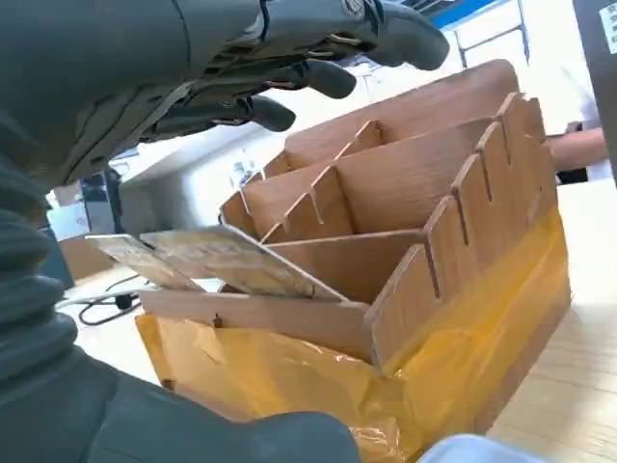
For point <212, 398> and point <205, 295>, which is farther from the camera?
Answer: point <212, 398>
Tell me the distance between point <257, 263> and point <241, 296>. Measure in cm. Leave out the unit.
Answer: 5.2
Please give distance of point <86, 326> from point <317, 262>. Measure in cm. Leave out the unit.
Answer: 49.3
